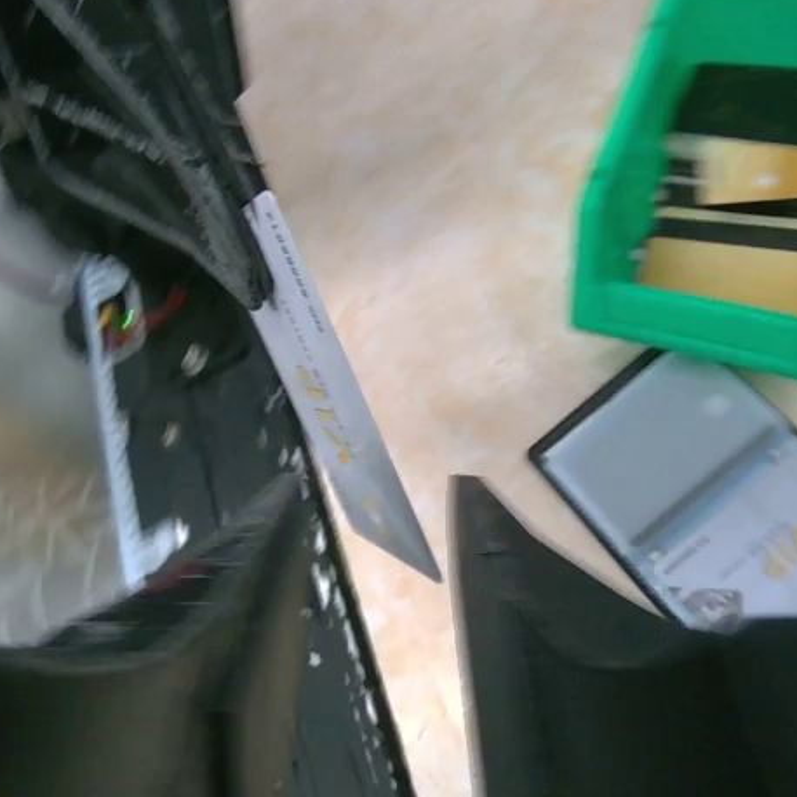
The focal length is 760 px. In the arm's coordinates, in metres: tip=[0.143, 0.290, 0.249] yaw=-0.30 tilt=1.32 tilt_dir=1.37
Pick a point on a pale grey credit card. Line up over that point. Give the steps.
Pale grey credit card: at (319, 380)
Where the gripper would land: (566, 630)
Error right in the image ≈ -0.014 m
Error up in the image ≈ 0.025 m
Image right, in the arm's axes = (cos(yaw), sin(yaw)) = (cos(-0.30), sin(-0.30)) = (0.955, -0.296)
Image up, in the arm's axes = (-sin(yaw), cos(yaw)) = (0.296, 0.955)
Move = error right * image right + error up * image up = -0.014 * (0.955, -0.296) + 0.025 * (0.296, 0.955) = (-0.006, 0.028) m
Target = tip + move = (0.143, 0.290) + (-0.006, 0.028) = (0.137, 0.318) m
Length of the move = sqrt((-0.006)^2 + 0.028^2) = 0.029 m
Lined up before the move (within 0.02 m)? 0.029 >= 0.02, so no
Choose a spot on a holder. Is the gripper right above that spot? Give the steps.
Holder: at (736, 510)
Where the gripper would land: (566, 630)
Error right in the image ≈ 0.083 m
Error up in the image ≈ 0.048 m
Image right, in the arm's axes = (cos(yaw), sin(yaw)) = (cos(-0.30), sin(-0.30)) = (0.955, -0.296)
Image up, in the arm's axes = (-sin(yaw), cos(yaw)) = (0.296, 0.955)
Move = error right * image right + error up * image up = 0.083 * (0.955, -0.296) + 0.048 * (0.296, 0.955) = (0.093, 0.021) m
Target = tip + move = (0.143, 0.290) + (0.093, 0.021) = (0.236, 0.311) m
Length of the move = sqrt(0.093^2 + 0.021^2) = 0.095 m
Lined up (within 0.02 m)? 0.095 >= 0.02, so no
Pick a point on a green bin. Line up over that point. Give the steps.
Green bin: at (754, 319)
Where the gripper would land: (566, 630)
Error right in the image ≈ 0.100 m
Error up in the image ≈ 0.122 m
Image right, in the arm's axes = (cos(yaw), sin(yaw)) = (cos(-0.30), sin(-0.30)) = (0.955, -0.296)
Image up, in the arm's axes = (-sin(yaw), cos(yaw)) = (0.296, 0.955)
Move = error right * image right + error up * image up = 0.100 * (0.955, -0.296) + 0.122 * (0.296, 0.955) = (0.132, 0.087) m
Target = tip + move = (0.143, 0.290) + (0.132, 0.087) = (0.275, 0.377) m
Length of the move = sqrt(0.132^2 + 0.087^2) = 0.158 m
Lined up before the move (within 0.02 m)? 0.158 >= 0.02, so no
